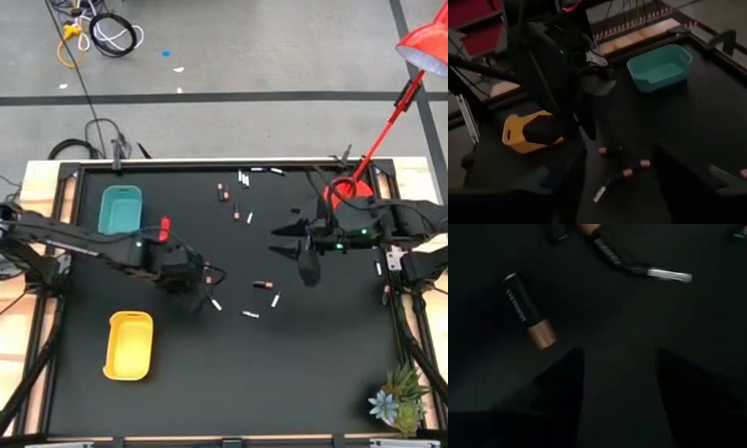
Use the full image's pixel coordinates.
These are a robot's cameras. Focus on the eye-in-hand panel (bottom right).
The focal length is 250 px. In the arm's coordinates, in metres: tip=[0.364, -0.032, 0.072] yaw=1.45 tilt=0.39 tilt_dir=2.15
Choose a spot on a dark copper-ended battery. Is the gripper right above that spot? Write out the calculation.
Dark copper-ended battery: pixel (529, 312)
Where the gripper would land: (578, 333)
Gap right in the picture ≈ -0.033 m
Gap up in the picture ≈ 0.015 m
Picture right, in the arm's axes = (cos(yaw), sin(yaw)) = (cos(1.45), sin(1.45)) = (0.121, 0.993)
Picture up, in the arm's axes = (-sin(yaw), cos(yaw)) = (-0.993, 0.121)
Move = gap right · picture right + gap up · picture up = -0.033 · (0.121, 0.993) + 0.015 · (-0.993, 0.121) = (-0.019, -0.031) m
New position = tip + move = (0.364, -0.032) + (-0.019, -0.031) = (0.345, -0.063) m
Length of the move = √((-0.019)² + (-0.031)²) = 0.036 m
Lined up (within 0.02 m)? 0.036 ≥ 0.02, so no
